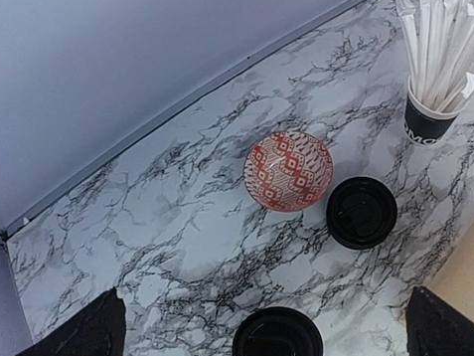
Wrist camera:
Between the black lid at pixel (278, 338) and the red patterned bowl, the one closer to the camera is the black lid.
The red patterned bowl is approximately 11.8 cm in width.
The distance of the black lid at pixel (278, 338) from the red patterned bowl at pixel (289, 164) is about 25.9 cm.
